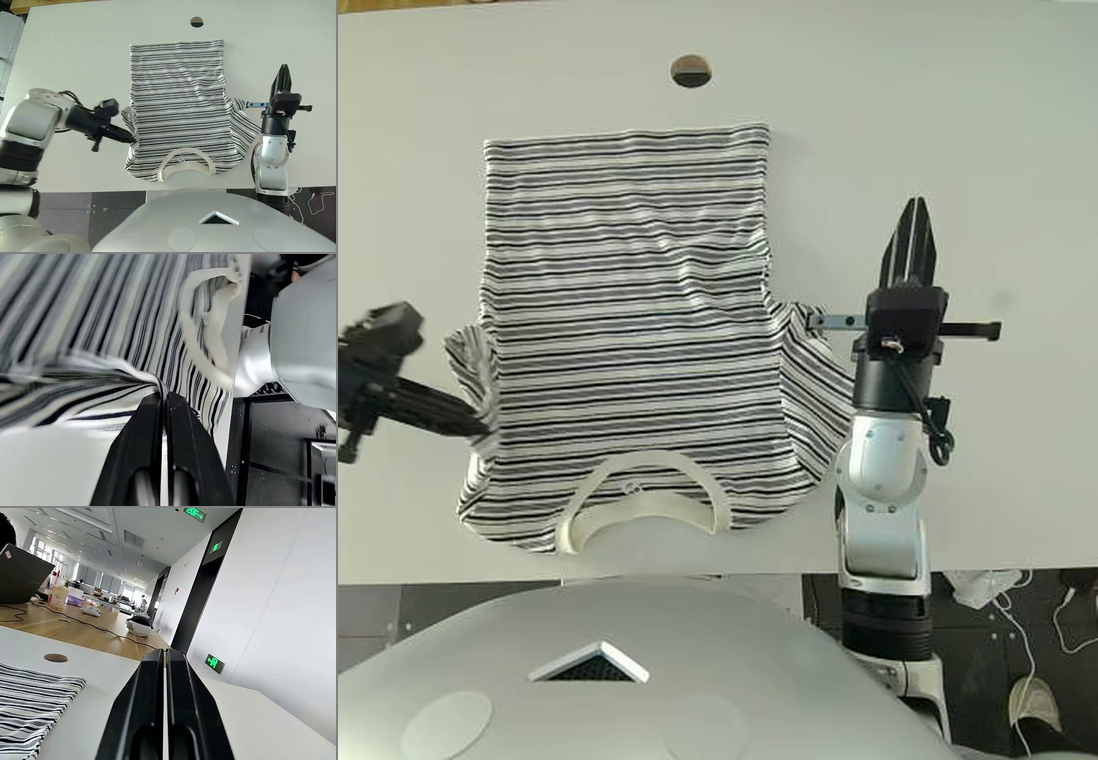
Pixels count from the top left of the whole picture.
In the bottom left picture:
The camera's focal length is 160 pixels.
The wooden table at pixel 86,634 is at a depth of 25 inches.
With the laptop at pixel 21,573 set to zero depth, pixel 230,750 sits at -22 inches.
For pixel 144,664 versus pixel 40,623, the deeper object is pixel 40,623.
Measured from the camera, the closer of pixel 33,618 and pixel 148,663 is pixel 148,663.
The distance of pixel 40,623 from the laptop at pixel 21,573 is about 9 inches.
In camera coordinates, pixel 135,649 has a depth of 27 inches.
